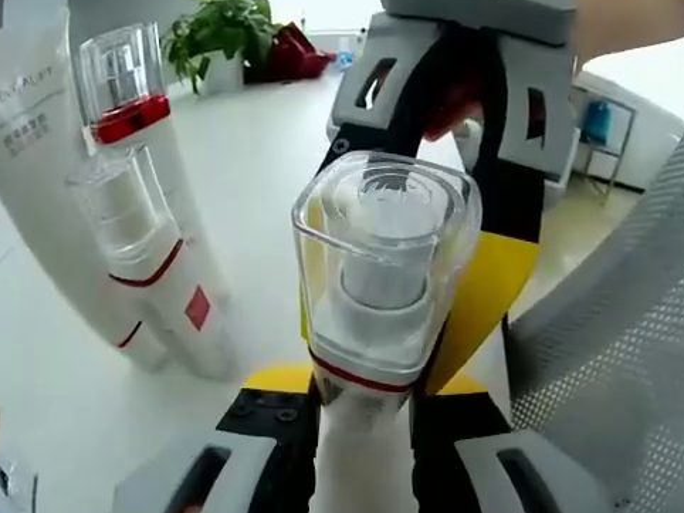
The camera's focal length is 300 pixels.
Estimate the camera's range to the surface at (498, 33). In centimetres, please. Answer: Around 8.1cm
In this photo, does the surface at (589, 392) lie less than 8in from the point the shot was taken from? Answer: Yes
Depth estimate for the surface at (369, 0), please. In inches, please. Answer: Around 62.0in
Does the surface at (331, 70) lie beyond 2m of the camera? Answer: No
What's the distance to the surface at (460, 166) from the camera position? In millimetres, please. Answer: Around 323mm
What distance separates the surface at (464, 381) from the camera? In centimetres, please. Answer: Around 9.2cm
